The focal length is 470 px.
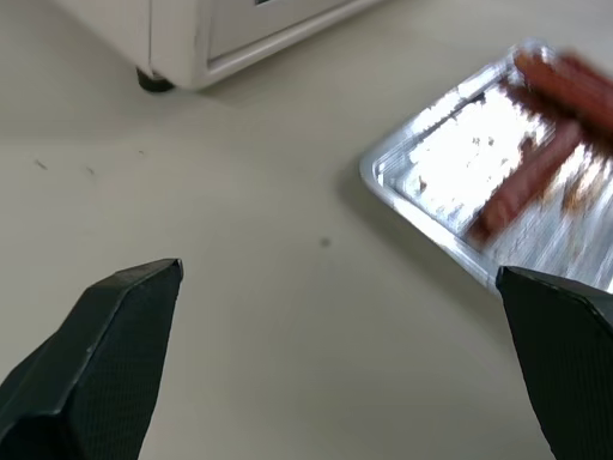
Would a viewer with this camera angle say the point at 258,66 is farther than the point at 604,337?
Yes

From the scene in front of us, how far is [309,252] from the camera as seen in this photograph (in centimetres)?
18.8

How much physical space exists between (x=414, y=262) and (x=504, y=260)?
0.141ft

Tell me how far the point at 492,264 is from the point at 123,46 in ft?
0.61

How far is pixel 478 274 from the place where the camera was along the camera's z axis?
0.20m

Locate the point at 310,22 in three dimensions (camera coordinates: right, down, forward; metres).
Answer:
(0.002, -0.108, 0.249)

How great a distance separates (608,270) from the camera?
21.2cm

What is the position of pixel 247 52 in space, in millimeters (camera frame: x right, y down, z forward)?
(-27, -82, 220)

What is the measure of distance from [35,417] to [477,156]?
0.23 metres

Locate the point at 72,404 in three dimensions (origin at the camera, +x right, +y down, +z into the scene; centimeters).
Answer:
(-2.9, 2.1, 5.6)

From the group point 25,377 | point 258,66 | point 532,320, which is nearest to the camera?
point 25,377

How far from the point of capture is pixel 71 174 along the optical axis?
194mm

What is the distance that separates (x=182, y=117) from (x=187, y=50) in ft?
0.13

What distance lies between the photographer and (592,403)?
0.07 m

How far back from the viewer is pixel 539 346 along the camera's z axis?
8.3 centimetres

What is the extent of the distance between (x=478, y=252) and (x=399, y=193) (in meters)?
0.04

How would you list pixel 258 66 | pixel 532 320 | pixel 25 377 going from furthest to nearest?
pixel 258 66, pixel 532 320, pixel 25 377

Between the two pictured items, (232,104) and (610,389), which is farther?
(232,104)

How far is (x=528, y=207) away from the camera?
0.23 metres

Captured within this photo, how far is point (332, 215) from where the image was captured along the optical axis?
0.662ft

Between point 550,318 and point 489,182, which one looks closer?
point 550,318

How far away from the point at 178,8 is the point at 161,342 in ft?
0.46

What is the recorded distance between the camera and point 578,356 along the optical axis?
72 millimetres
